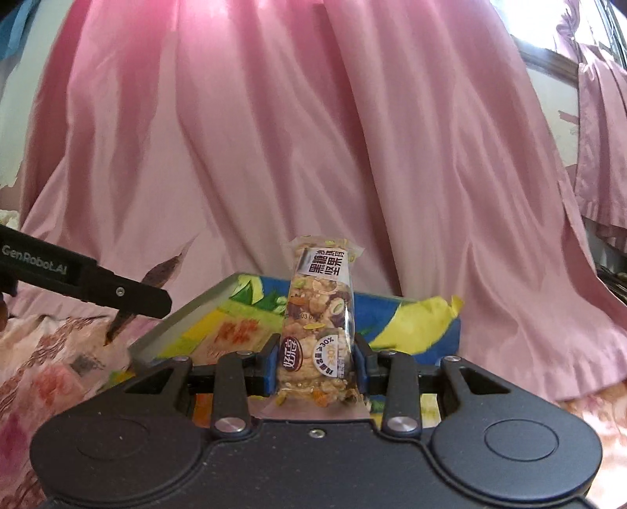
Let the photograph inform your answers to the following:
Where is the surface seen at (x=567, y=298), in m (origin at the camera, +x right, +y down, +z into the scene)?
(0.352, 0.040, 0.297)

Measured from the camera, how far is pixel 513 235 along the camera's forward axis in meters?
0.352

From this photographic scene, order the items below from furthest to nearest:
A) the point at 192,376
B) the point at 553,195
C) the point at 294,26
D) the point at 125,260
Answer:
the point at 125,260, the point at 294,26, the point at 553,195, the point at 192,376

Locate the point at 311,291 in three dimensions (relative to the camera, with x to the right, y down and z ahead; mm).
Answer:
(-3, 11, 147)

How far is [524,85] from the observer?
0.911ft

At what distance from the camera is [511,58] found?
26.5 cm

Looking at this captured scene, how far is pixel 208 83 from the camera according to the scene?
36.4 cm

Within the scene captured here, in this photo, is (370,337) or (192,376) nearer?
(192,376)

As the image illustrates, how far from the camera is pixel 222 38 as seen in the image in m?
0.342

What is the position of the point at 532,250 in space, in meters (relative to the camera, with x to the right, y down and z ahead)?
(0.315, -0.028, 0.343)

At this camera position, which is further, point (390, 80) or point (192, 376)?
point (390, 80)

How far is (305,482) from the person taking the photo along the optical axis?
0.041m

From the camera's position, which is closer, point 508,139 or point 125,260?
point 508,139

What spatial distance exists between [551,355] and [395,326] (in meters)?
0.220

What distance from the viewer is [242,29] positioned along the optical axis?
0.350 m

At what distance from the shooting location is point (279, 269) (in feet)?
1.533

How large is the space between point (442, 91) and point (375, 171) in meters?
0.175

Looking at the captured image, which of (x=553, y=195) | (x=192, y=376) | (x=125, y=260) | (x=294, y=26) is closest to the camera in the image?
(x=192, y=376)

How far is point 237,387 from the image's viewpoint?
72 millimetres

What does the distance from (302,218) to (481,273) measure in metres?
0.282

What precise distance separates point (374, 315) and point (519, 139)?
1.136 ft

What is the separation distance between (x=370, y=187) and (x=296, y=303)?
0.357 metres

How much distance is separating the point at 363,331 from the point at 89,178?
1.876 feet
